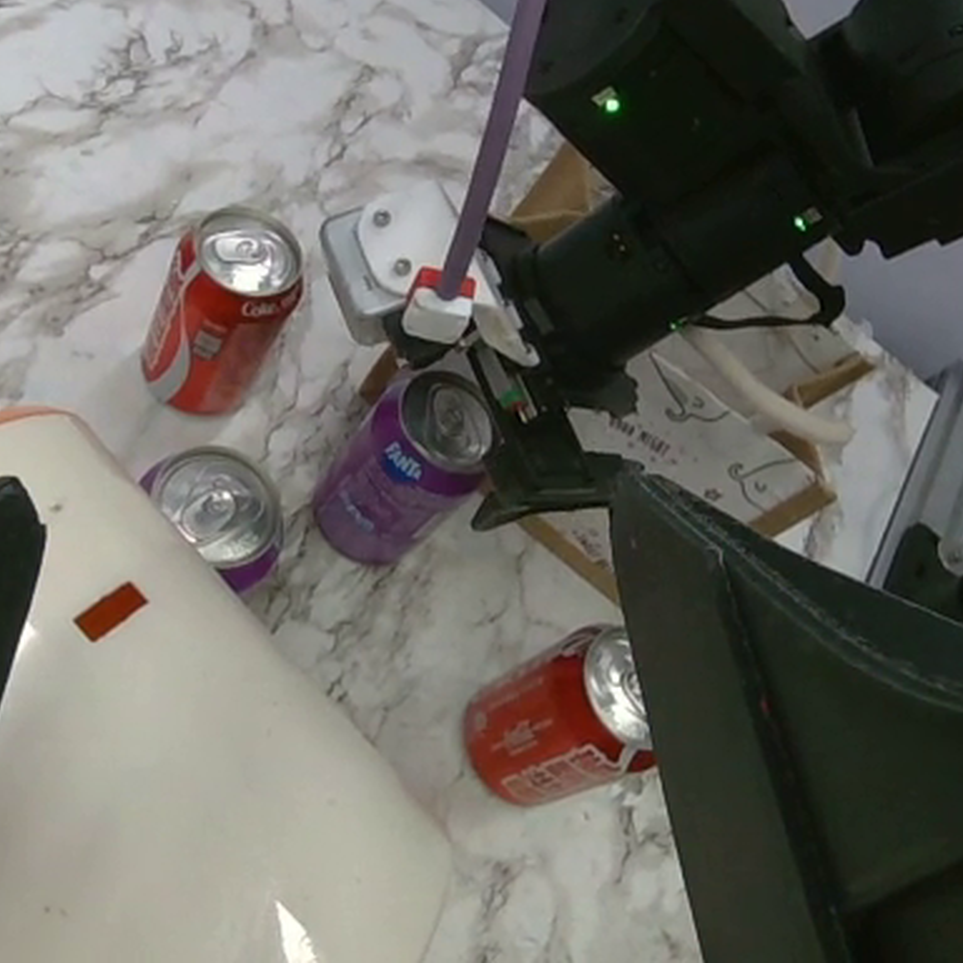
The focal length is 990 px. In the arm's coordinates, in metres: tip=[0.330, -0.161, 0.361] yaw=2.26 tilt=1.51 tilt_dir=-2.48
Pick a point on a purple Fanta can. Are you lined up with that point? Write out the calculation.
Purple Fanta can: pixel (415, 460)
Spot straight below the gripper: (177, 702)
Gap right in the picture ≈ 0.119 m
Gap up in the picture ≈ 0.160 m
Picture right, in the arm's axes = (cos(yaw), sin(yaw)) = (cos(2.26), sin(2.26)) = (-0.636, 0.772)
Picture up, in the arm's axes = (-sin(yaw), cos(yaw)) = (-0.772, -0.636)
Move = gap right × picture right + gap up × picture up = 0.119 × (-0.636, 0.772) + 0.160 × (-0.772, -0.636) = (-0.199, -0.010) m
New position = tip + move = (0.330, -0.161) + (-0.199, -0.010) = (0.131, -0.171) m
Length of the move = √((-0.199)² + (-0.010)²) = 0.199 m
Lined up (within 0.02 m)? 0.199 ≥ 0.02, so no
